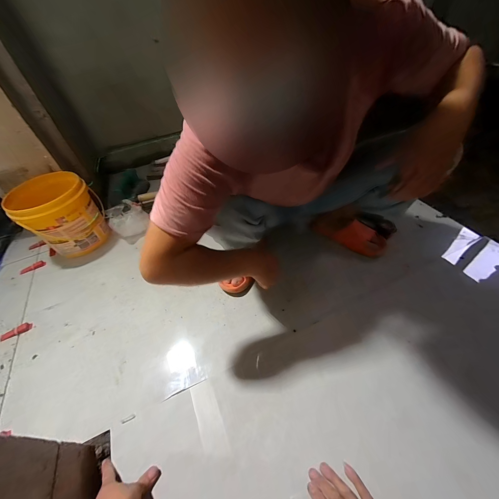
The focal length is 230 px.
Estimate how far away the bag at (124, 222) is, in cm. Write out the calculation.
Endpoints: (114, 206), (143, 236)
Physical size ~ 17.4 cm
Size in the image = sqrt((143 - 114)**2 + (236 - 206)**2) = 42 px
Depth = focal length * physical size / size in the image = 230 * 17.4 / 42 = 95.3 cm
